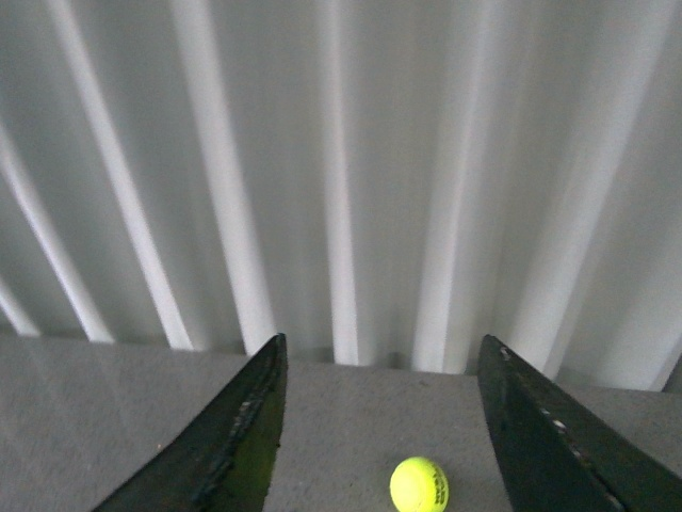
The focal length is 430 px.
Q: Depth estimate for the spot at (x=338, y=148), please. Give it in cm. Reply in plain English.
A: It's 49.2 cm away.
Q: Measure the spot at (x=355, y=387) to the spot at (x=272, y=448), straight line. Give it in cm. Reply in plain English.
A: The distance is about 62.0 cm.
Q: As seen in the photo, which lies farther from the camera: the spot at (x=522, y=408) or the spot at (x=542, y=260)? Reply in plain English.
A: It would be the spot at (x=542, y=260).
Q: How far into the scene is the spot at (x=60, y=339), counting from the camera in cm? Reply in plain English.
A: 79.3 cm.
